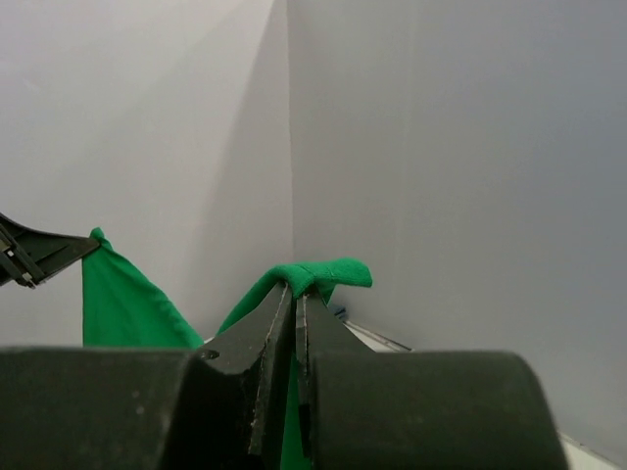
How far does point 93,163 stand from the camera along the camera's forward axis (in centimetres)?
80.2

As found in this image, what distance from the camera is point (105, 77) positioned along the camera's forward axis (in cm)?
77.6

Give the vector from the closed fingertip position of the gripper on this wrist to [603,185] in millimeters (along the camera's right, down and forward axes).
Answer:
(502, -111, 498)

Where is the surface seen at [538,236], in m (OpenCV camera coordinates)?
(0.440, -0.009, 0.746)

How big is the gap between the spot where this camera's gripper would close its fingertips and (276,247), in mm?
1083

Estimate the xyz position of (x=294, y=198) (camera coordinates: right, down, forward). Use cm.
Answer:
(-6.1, -13.5, 121.6)

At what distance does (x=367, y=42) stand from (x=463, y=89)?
26.3 centimetres

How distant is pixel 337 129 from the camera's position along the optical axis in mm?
1020

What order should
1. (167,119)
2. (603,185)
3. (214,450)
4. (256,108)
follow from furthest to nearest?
(256,108) → (167,119) → (603,185) → (214,450)

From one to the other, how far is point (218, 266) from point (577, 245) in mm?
855

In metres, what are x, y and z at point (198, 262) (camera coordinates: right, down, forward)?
(-0.314, 0.060, 1.043)

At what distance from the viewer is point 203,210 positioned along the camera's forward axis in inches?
39.78

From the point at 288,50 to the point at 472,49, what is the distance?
0.522m

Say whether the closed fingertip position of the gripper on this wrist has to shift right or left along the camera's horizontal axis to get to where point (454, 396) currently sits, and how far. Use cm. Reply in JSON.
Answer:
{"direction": "right", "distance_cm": 1.8}

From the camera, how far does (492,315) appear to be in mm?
860

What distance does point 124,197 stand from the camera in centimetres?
86.5

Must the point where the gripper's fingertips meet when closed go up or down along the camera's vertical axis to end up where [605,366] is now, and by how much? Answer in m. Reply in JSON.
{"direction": "down", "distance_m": 0.224}

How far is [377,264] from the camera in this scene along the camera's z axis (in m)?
1.056

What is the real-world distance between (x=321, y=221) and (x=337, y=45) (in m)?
0.478

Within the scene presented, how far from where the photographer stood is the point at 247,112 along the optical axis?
1.025 metres

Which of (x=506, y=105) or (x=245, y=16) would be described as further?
(x=245, y=16)

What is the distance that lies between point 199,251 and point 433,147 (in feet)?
2.124

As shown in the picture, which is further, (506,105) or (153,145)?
(153,145)

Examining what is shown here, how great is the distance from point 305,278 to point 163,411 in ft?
0.334

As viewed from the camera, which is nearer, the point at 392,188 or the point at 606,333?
the point at 606,333

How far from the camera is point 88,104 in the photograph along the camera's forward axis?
0.769 meters

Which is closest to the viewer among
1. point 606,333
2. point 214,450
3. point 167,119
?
point 214,450
